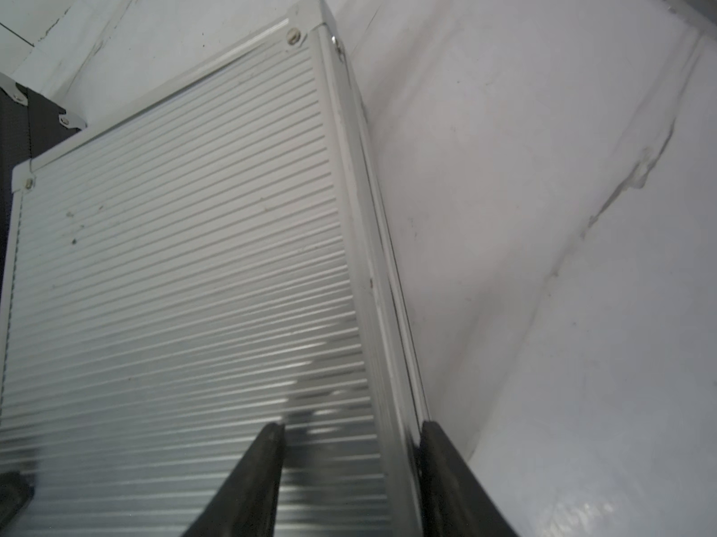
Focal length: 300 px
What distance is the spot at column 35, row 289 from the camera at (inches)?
about 5.9 in

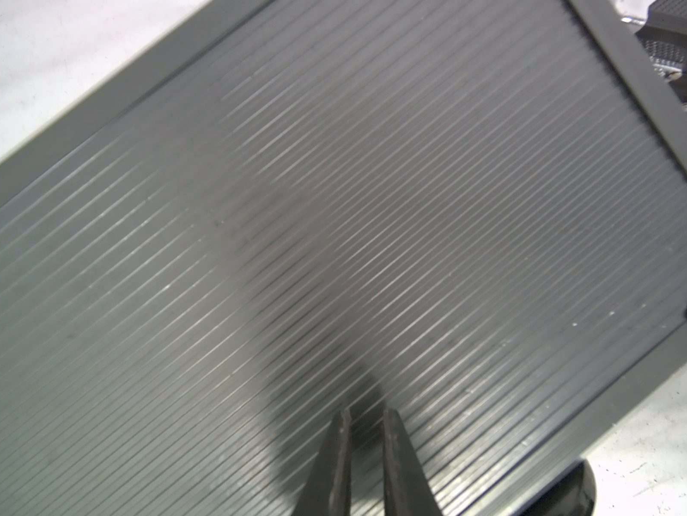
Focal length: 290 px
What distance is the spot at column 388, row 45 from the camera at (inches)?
about 4.0 in

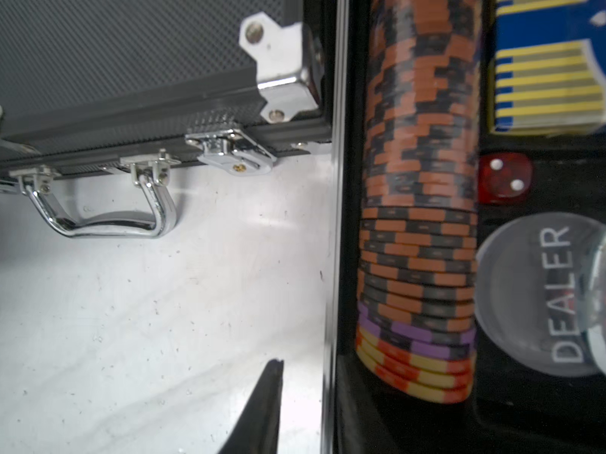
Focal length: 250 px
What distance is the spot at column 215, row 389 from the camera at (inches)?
about 5.8 in

